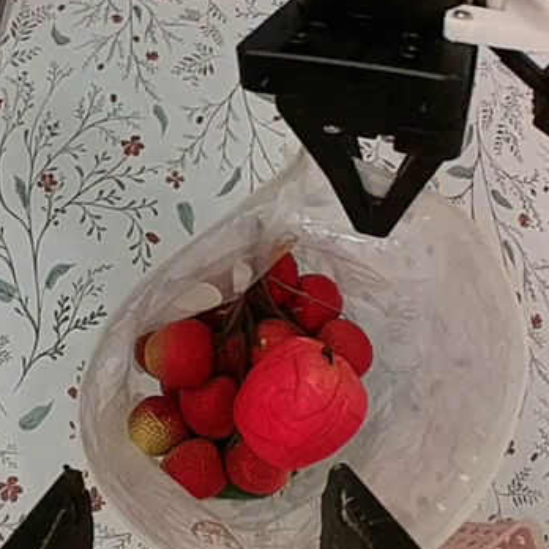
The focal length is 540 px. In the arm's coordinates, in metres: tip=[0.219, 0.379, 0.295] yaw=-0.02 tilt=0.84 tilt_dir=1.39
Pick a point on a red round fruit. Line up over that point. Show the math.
Red round fruit: pixel (351, 336)
Where the gripper would land: (142, 445)
Offset right in the picture: about 0.118 m
Offset up in the picture: about 0.057 m
Picture right, in the arm's axes = (cos(yaw), sin(yaw)) = (cos(-0.02), sin(-0.02)) = (1.000, -0.020)
Picture up, in the arm's axes = (-sin(yaw), cos(yaw)) = (0.020, 1.000)
Move = offset right * picture right + offset up * picture up = 0.118 * (1.000, -0.020) + 0.057 * (0.020, 1.000) = (0.119, 0.055) m
New position = tip + move = (0.219, 0.379) + (0.119, 0.055) = (0.338, 0.434) m
Distance to move = sqrt(0.119^2 + 0.055^2) = 0.131 m
Already lined up (within 0.02 m)? 0.131 >= 0.02, so no
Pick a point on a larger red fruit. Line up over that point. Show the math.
Larger red fruit: pixel (302, 401)
Where the gripper would land: (142, 445)
Offset right in the picture: about 0.070 m
Offset up in the picture: about 0.020 m
Picture right, in the arm's axes = (cos(yaw), sin(yaw)) = (cos(-0.02), sin(-0.02)) = (1.000, -0.020)
Picture up, in the arm's axes = (-sin(yaw), cos(yaw)) = (0.020, 1.000)
Move = offset right * picture right + offset up * picture up = 0.070 * (1.000, -0.020) + 0.020 * (0.020, 1.000) = (0.070, 0.019) m
New position = tip + move = (0.219, 0.379) + (0.070, 0.019) = (0.289, 0.398) m
Distance to move = sqrt(0.070^2 + 0.019^2) = 0.073 m
Already lined up (within 0.02 m)? 0.073 >= 0.02, so no
